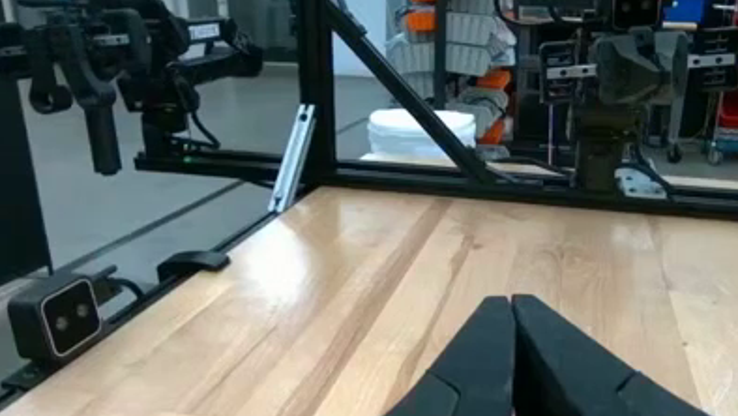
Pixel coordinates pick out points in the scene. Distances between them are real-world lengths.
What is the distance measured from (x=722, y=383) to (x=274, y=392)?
11.63 inches

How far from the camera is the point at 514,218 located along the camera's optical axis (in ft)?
2.26

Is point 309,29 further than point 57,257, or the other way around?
point 57,257

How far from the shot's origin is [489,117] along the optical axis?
2820 millimetres

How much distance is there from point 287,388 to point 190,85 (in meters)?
0.55

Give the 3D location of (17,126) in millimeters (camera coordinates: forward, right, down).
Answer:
(2408, -1282, -300)

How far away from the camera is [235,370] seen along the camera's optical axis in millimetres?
418

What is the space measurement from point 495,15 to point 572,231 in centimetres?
224.3

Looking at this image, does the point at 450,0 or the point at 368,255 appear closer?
the point at 368,255

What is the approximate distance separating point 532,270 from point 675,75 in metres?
0.22

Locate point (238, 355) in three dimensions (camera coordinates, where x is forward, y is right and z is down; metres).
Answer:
(0.436, -0.089, 0.103)

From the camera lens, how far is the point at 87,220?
3.12 m

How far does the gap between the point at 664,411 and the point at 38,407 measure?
413 millimetres

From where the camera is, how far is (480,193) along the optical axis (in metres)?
0.75

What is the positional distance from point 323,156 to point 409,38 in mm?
2026

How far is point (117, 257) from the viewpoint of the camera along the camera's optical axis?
2736 millimetres

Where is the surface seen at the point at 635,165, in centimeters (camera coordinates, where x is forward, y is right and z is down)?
(72.6, 33.7, -5.3)

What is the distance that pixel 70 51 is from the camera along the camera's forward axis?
0.60 meters

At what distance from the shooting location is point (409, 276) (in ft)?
1.80

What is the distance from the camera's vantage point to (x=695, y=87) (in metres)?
0.53

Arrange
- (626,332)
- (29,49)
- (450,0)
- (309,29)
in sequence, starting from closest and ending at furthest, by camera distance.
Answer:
(626,332) → (29,49) → (309,29) → (450,0)

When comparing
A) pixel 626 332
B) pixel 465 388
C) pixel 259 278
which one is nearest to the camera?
pixel 465 388

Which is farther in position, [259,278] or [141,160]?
[141,160]
